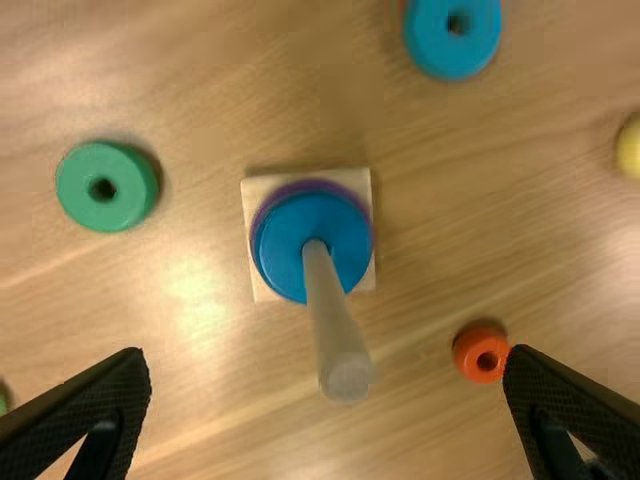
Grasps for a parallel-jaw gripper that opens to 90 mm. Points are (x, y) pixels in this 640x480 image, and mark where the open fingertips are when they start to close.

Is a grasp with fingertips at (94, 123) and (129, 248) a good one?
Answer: Yes

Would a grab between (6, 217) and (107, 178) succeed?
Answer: No

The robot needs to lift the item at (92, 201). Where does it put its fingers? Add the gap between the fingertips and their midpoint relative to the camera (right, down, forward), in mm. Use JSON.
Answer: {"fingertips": [[94, 128], [132, 243]], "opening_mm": 77, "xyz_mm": [-136, -32, 252]}

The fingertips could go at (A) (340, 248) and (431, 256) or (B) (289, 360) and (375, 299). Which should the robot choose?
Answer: B

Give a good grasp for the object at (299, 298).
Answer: [[277, 311], [386, 297]]

